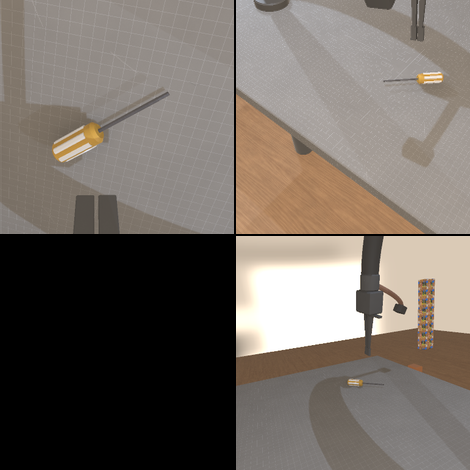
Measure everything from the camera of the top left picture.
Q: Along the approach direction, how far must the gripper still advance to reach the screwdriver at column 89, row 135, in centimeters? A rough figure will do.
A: roughly 9 centimeters
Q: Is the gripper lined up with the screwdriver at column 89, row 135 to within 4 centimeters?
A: yes
